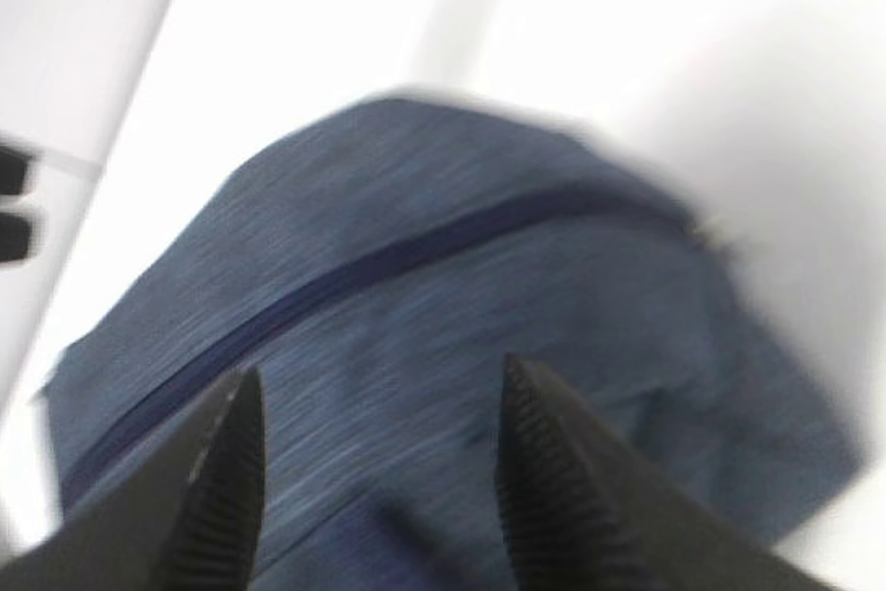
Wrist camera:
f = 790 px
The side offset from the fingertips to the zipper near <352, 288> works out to 0.2 inches left.
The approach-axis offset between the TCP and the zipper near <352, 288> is 2.9 inches.
